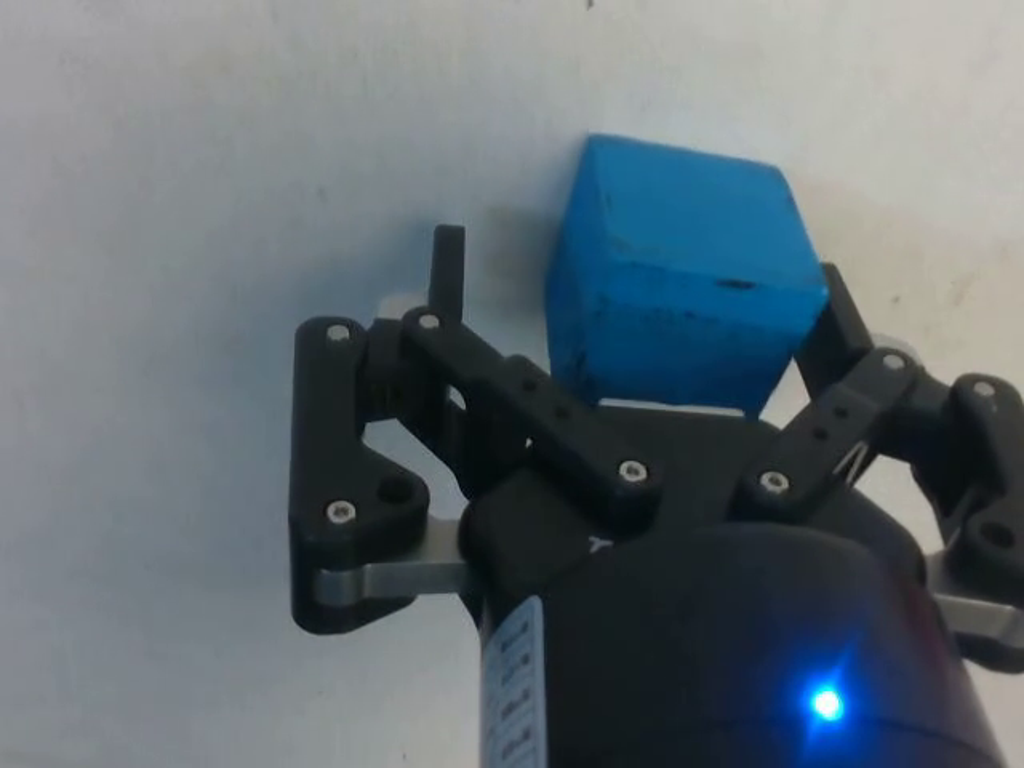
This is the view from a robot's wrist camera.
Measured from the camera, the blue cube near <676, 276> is 20 centimetres away.
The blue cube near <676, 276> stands 5 centimetres high.
